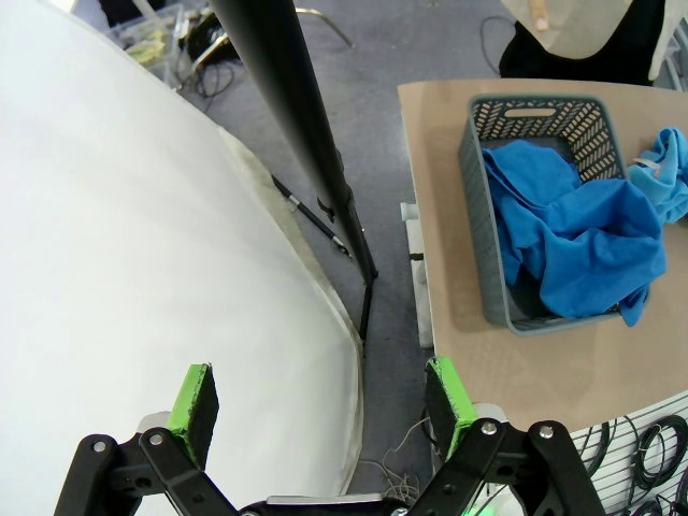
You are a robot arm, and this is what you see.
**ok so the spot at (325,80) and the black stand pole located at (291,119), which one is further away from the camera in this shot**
the spot at (325,80)

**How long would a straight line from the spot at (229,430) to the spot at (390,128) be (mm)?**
1357 millimeters

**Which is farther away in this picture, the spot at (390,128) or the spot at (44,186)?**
the spot at (390,128)

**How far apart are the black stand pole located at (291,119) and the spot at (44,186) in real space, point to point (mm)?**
292 millimeters

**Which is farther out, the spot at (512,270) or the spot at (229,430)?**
the spot at (512,270)

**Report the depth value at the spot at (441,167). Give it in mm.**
570 millimeters

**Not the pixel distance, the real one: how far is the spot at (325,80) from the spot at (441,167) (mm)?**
1199 millimeters

